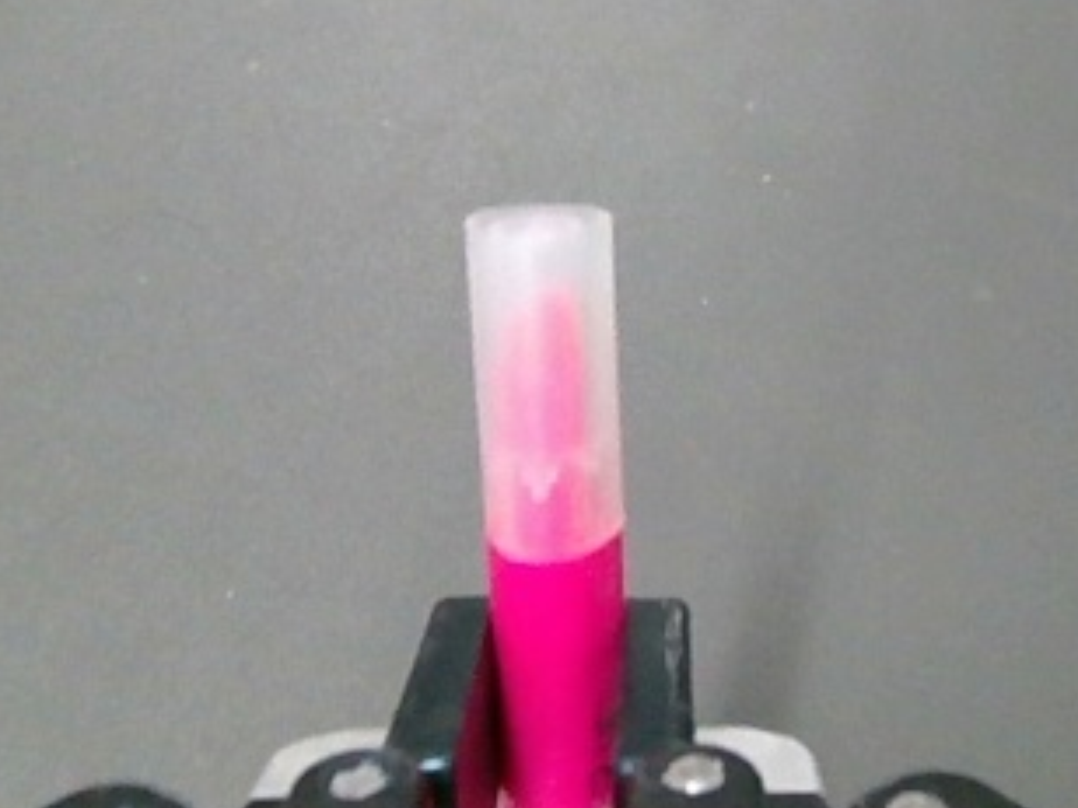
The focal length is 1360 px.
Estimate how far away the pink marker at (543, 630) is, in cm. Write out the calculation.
True size ≈ 1.4 cm
Opposite edges: (496, 633), (622, 627)
Size in pixels = sqrt((622 - 496)^2 + (633 - 627)^2) = 126 px
Distance from the camera = focal length * true size / size in pixels = 1360 * 1.4 / 126 = 15.1 cm
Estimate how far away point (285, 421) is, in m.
0.336
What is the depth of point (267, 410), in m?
0.336
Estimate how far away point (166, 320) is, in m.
0.348
